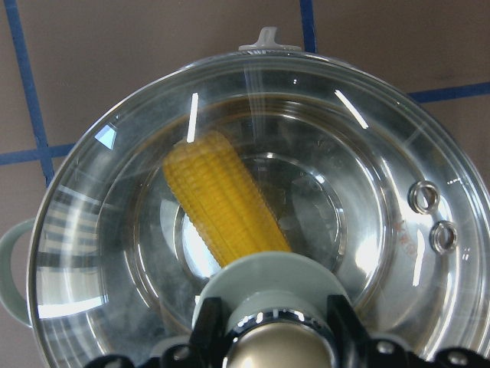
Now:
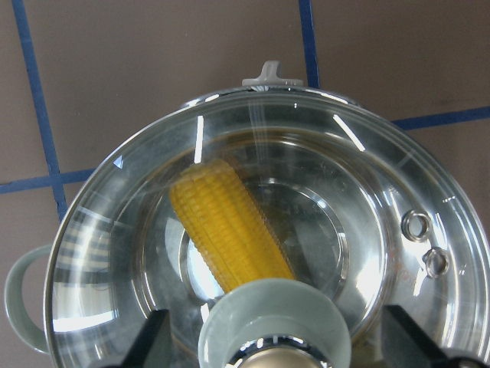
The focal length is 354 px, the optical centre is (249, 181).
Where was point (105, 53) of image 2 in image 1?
[94, 20]
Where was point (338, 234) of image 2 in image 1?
[336, 210]
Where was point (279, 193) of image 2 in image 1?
[276, 169]
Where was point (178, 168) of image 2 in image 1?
[170, 138]
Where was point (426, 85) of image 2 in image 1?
[427, 59]
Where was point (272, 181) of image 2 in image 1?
[268, 155]
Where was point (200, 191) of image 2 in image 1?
[194, 162]
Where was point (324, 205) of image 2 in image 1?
[322, 181]
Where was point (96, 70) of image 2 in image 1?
[85, 38]
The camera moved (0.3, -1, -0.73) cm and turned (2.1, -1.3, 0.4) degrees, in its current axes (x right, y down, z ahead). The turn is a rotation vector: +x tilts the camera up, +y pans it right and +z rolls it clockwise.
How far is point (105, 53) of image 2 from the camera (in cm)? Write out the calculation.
Match in image 1: (94, 20)
Lens distortion: small
Corrected for the turn = (94, 20) rotated by (-2.1, 1.3, -0.4) degrees = (105, 38)
Shift in y = 38 - 53 = -15 px
Pixels from centre = 38 - 181 = -143 px
Depth = (focal length * move down - pixels from centre * move ahead) / shift = (354 * (-1) - (-143) * (-0.73)) / (-15) = (-354 - 104.39) / (-15) = -458.39 / (-15) = 30.6 cm
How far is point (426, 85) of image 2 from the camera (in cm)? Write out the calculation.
Match in image 1: (427, 59)
Lens distortion: small
Corrected for the turn = (427, 59) rotated by (-2.1, 1.3, -0.4) degrees = (434, 71)
Shift in y = 71 - 85 = -14 px
Pixels from centre = 71 - 181 = -110 px
Depth = (focal length * move down - pixels from centre * move ahead) / shift = (354 * (-1) - (-110) * (-0.73)) / (-14) = (-354 - 80.3) / (-14) = -434.3 / (-14) = 31.0 cm
